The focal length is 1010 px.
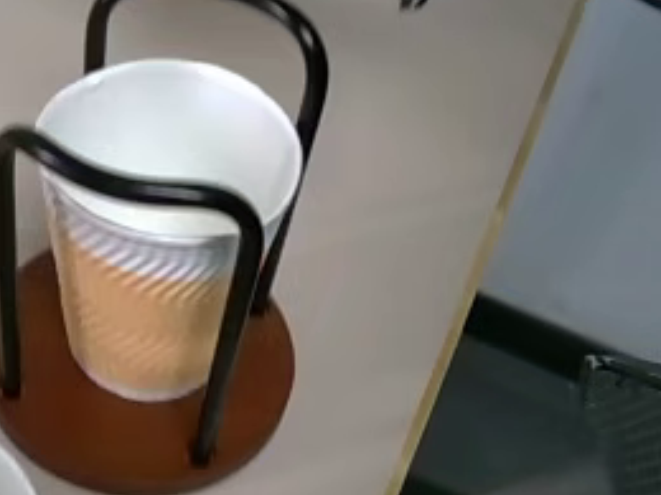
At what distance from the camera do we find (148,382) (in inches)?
11.75

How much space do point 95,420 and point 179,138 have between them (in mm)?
92

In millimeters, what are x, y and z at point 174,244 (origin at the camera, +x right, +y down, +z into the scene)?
(-39, -1, 246)

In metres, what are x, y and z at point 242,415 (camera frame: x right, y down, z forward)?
(-0.028, 0.053, 0.313)

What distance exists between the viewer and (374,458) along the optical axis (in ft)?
1.057

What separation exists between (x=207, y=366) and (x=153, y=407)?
23 millimetres

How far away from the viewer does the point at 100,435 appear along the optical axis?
0.296 m

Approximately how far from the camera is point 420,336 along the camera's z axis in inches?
14.09

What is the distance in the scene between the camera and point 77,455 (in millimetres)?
290

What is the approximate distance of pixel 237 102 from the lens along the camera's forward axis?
27.2cm

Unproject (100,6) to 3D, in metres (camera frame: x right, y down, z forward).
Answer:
(-0.063, -0.066, 0.271)

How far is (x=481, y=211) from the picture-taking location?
40.4 cm

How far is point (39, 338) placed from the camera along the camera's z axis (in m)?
0.315

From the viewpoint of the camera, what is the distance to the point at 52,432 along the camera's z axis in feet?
0.961
